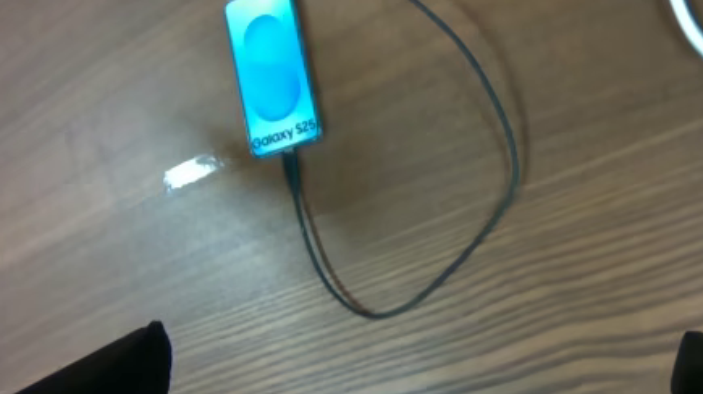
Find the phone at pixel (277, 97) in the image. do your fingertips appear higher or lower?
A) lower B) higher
A)
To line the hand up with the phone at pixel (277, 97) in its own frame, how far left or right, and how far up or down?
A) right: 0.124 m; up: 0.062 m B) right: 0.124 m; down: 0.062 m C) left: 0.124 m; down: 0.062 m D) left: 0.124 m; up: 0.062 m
C)
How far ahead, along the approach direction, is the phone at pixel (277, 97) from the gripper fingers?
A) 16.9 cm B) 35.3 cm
B)
